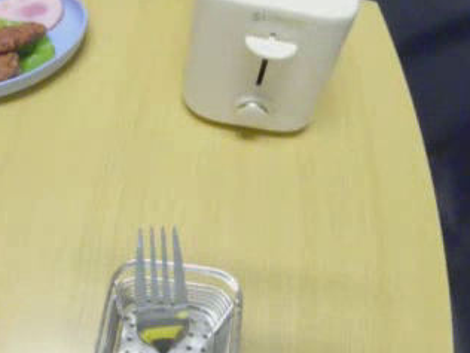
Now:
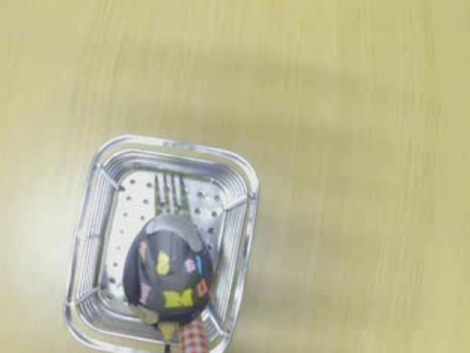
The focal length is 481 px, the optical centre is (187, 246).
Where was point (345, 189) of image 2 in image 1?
[314, 311]
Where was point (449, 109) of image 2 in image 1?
[397, 235]
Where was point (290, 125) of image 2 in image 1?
[263, 262]
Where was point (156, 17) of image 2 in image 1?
[149, 175]
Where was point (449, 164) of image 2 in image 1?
[402, 281]
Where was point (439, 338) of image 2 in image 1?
out of view
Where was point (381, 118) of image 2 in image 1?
[339, 249]
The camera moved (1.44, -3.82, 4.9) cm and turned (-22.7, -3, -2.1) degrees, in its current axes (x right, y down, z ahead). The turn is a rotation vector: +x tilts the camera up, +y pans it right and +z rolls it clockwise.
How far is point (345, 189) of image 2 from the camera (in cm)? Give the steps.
Match in image 1: (314, 311)
Lens distortion: too large to triangulate
Estimated depth ≈ 30.0 cm
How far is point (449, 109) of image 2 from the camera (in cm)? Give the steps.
Match in image 1: (397, 235)
Lens distortion: too large to triangulate
Estimated depth ≈ 30.7 cm
